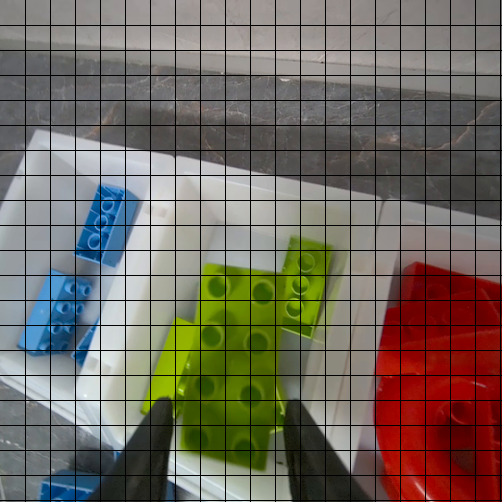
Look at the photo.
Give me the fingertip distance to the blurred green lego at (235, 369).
1.4 centimetres.
